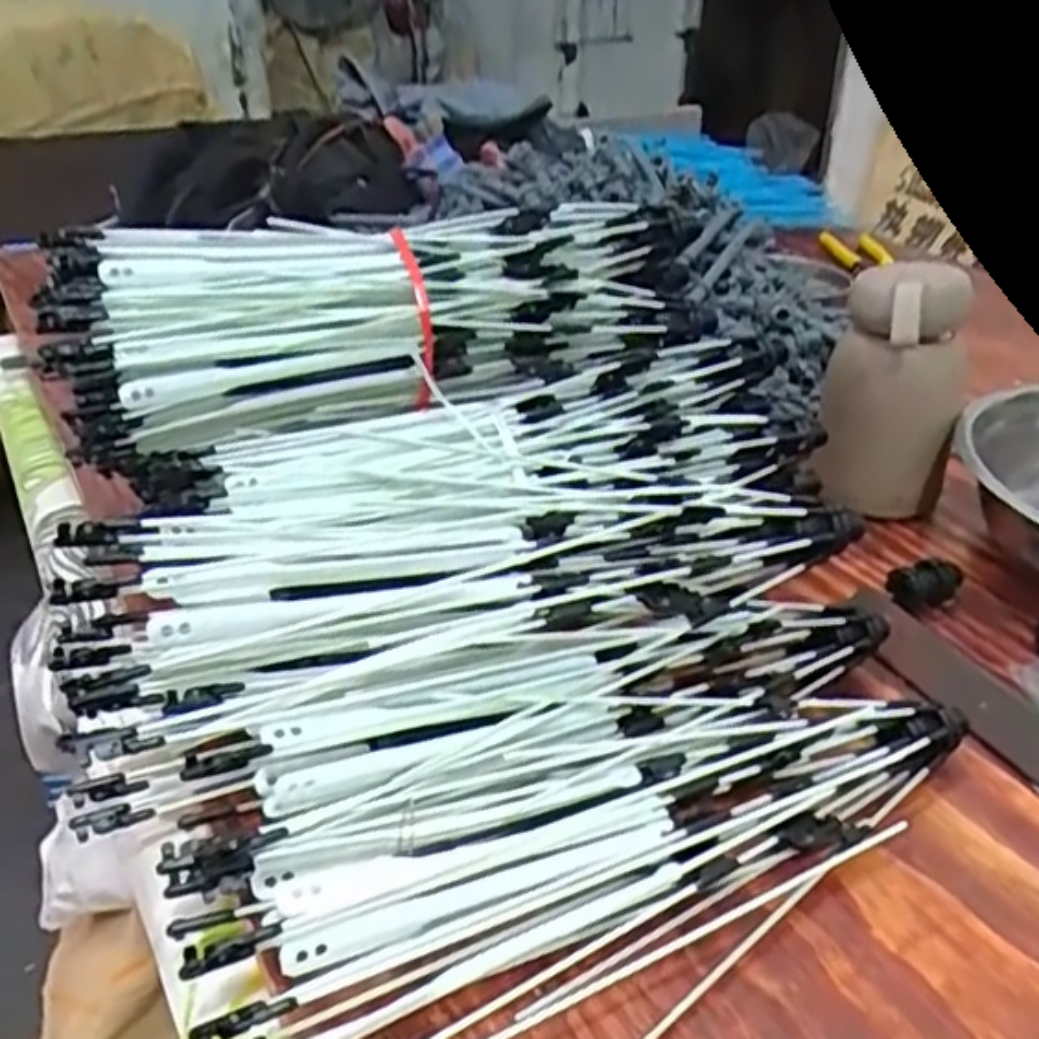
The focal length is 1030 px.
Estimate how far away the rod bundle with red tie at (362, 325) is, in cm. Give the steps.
Endpoints: (39, 343), (664, 311)
Physical span ~ 31.4 cm
Span in pixels = sqrt((664 - 39)**2 + (343 - 311)**2) = 626 px
Distance = focal length * physical span / span in pixels = 1030 * 31.4 / 626 = 51.7 cm
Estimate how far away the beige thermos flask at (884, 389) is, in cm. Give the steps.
Endpoints: (913, 259), (878, 519)
Physical span ~ 15.3 cm
Span in pixels = sqrt((913 - 878)**2 + (519 - 259)**2) = 262 px
Distance = focal length * physical span / span in pixels = 1030 * 15.3 / 262 = 60.1 cm
